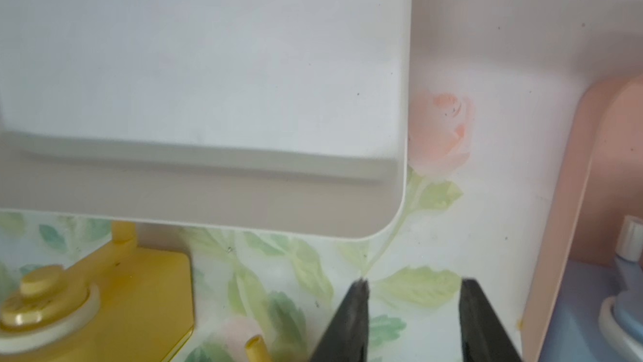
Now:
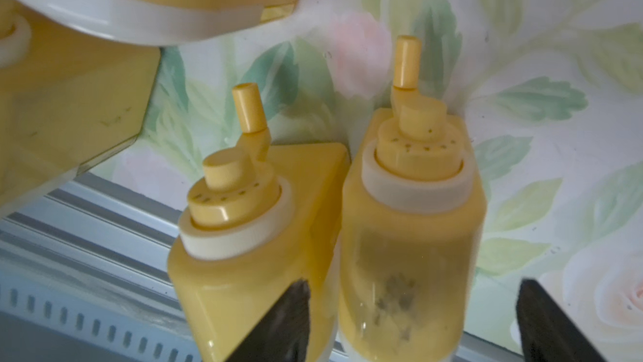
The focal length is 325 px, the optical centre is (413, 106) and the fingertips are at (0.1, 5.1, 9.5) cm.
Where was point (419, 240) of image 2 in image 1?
out of view
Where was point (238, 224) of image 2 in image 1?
out of view
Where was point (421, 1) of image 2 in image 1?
[267, 297]
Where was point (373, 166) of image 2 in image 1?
out of view
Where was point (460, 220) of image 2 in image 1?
out of view
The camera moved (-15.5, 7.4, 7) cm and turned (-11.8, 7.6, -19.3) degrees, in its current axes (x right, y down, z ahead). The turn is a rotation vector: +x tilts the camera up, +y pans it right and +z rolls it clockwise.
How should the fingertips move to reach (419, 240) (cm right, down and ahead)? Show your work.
Same point in image 1: out of view, so can't triangulate
Depth by eye ~ 8.7 cm
Right of the camera ~ 0.2 cm
Down from the camera ~ 3.3 cm
Offset = (right, down, depth) - fingertips = (0.2, 3.3, 8.7) - (0.1, 5.1, 9.5) = (0.1, -1.8, -0.8) cm
Would closing now pinch that exact spot? no
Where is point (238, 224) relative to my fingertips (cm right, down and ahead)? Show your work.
Same point in image 1: out of view, so can't triangulate
Depth by eye ~ 9.9 cm
Right of the camera ~ -5.3 cm
Down from the camera ~ 3.3 cm
Offset = (right, down, depth) - fingertips = (-5.3, 3.3, 9.9) - (0.1, 5.1, 9.5) = (-5.4, -1.8, 0.4) cm
Would closing now pinch that exact spot? no
